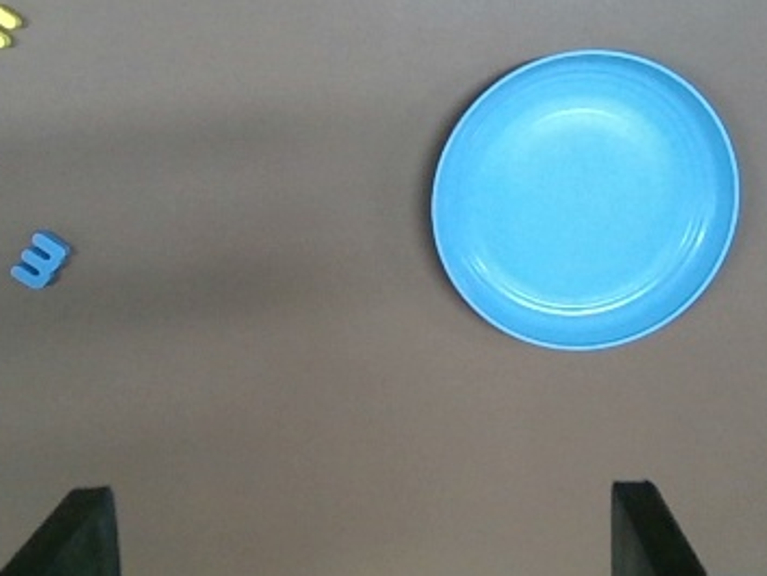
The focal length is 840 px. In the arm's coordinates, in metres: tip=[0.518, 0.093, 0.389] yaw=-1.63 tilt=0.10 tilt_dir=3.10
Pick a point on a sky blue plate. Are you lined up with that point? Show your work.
Sky blue plate: pixel (586, 200)
Spot straight below the gripper: (399, 152)
Gap right in the picture: about 0.122 m
Gap up in the picture: about -0.033 m
Picture right, in the arm's axes = (cos(yaw), sin(yaw)) = (cos(-1.63), sin(-1.63)) = (-0.059, -0.998)
Picture up, in the arm's axes = (-sin(yaw), cos(yaw)) = (0.998, -0.059)
Move = gap right * picture right + gap up * picture up = 0.122 * (-0.059, -0.998) + (-0.033) * (0.998, -0.059) = (-0.040, -0.120) m
Target = tip + move = (0.518, 0.093) + (-0.040, -0.120) = (0.478, -0.027) m
Length of the move = sqrt((-0.040)^2 + (-0.120)^2) = 0.126 m
Lined up (within 0.02 m)? 0.126 >= 0.02, so no
